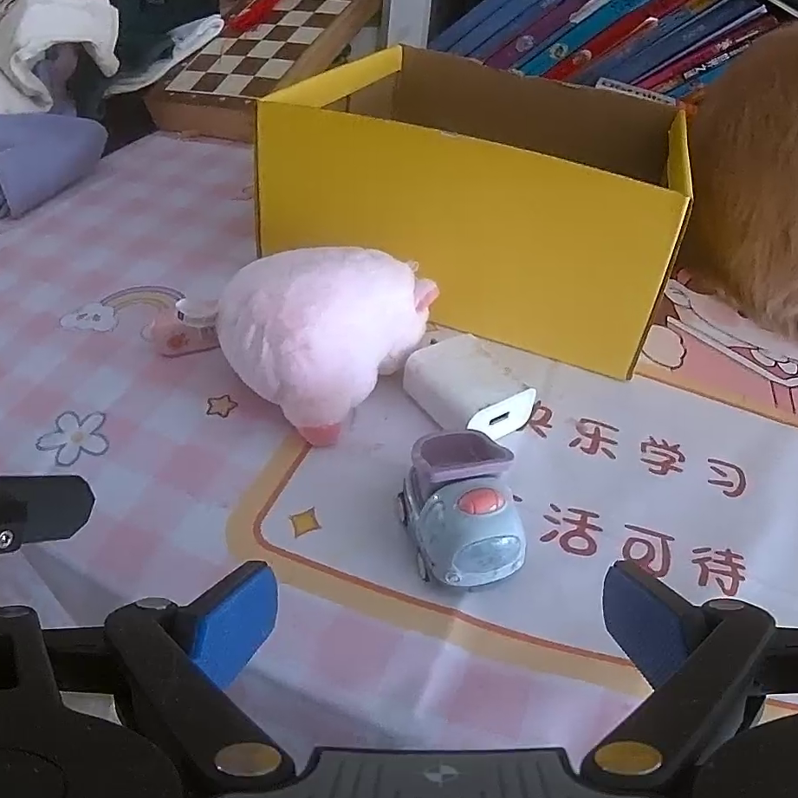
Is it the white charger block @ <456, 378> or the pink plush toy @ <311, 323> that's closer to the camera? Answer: the pink plush toy
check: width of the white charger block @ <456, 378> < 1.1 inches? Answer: no
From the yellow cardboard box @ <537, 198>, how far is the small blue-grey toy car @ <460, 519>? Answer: approximately 6.5 inches
